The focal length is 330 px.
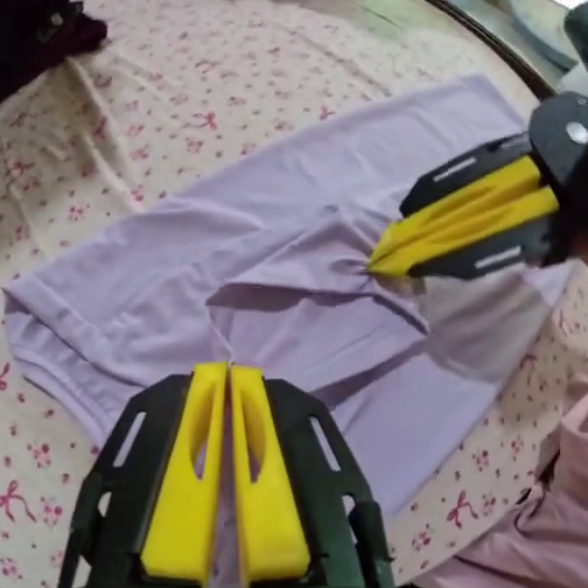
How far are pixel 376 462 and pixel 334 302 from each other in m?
0.12

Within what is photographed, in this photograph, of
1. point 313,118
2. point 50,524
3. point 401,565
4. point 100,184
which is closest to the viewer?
point 50,524

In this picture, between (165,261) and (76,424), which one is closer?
(76,424)

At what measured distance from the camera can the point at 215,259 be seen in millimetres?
237

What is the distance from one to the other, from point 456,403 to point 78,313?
11.76 inches

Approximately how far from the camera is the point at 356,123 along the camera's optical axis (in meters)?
0.34

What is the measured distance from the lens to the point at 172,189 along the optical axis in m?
0.26

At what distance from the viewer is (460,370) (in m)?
0.26

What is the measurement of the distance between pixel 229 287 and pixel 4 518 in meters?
0.24

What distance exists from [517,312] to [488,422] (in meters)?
0.12

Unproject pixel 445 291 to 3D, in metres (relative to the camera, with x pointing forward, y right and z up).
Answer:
(0.283, 0.134, 0.007)

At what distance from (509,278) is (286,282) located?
24.6cm

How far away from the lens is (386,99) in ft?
1.25

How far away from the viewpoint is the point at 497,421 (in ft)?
0.85

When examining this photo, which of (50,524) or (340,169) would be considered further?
(340,169)

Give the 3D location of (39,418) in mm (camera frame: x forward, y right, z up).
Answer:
(169, -175, -79)

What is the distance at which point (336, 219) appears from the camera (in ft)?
0.88

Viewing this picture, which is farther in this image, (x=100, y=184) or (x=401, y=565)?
(x=100, y=184)

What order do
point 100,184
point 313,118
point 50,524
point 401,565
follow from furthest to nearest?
point 313,118 → point 100,184 → point 401,565 → point 50,524

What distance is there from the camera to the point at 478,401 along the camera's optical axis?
0.833 feet

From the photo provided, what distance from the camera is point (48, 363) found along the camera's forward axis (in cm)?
17.9

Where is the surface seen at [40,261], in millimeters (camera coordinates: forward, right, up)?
(213, -198, 36)

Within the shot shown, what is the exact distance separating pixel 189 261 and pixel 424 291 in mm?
191
